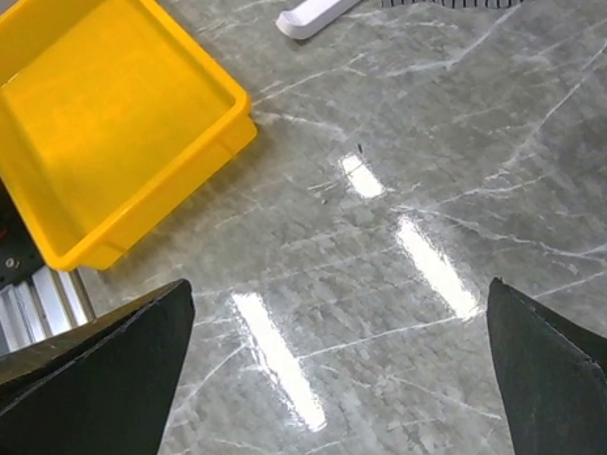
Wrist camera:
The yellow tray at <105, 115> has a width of 24.8 cm.
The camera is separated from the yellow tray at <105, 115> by 61.3 cm.
